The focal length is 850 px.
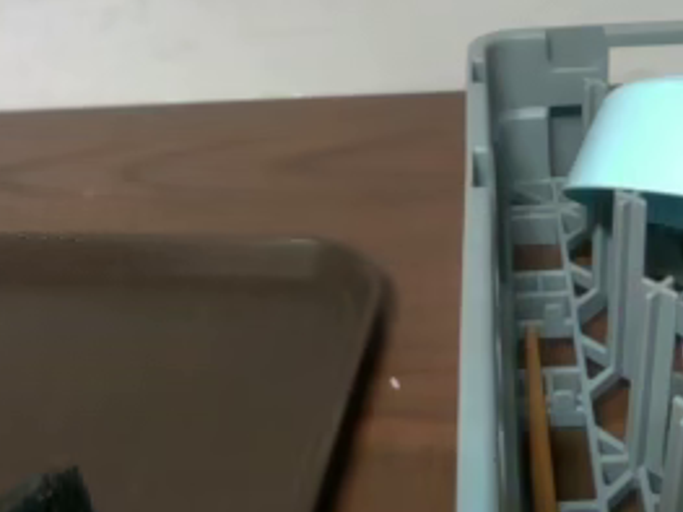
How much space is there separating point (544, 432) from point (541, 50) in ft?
0.686

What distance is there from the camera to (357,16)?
58.5 centimetres

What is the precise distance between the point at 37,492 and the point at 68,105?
0.605 m

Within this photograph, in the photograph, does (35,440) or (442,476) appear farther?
(35,440)

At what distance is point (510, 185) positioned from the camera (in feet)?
1.460

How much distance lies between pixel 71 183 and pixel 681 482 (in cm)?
44.4

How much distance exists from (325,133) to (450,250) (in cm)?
16.7

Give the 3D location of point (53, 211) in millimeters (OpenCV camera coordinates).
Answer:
(-165, -26, 529)

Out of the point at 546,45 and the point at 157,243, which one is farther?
the point at 157,243

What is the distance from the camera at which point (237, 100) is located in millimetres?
636

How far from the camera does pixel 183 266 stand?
0.453 meters

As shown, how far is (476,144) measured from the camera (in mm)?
320

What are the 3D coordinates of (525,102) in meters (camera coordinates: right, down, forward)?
(0.097, -0.080, 0.430)

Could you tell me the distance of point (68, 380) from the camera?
0.392 meters

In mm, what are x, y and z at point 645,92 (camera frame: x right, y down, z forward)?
(115, -62, 305)

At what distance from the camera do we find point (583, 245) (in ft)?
1.344

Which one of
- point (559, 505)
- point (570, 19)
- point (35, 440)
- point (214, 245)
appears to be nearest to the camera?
point (559, 505)

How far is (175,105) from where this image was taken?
2.116ft

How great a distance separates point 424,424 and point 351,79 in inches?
13.22

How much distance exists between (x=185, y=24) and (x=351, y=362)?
336mm

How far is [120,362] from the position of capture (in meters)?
0.397

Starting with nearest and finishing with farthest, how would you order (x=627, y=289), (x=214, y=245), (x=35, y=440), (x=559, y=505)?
(x=559, y=505), (x=627, y=289), (x=35, y=440), (x=214, y=245)

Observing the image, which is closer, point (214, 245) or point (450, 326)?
point (450, 326)
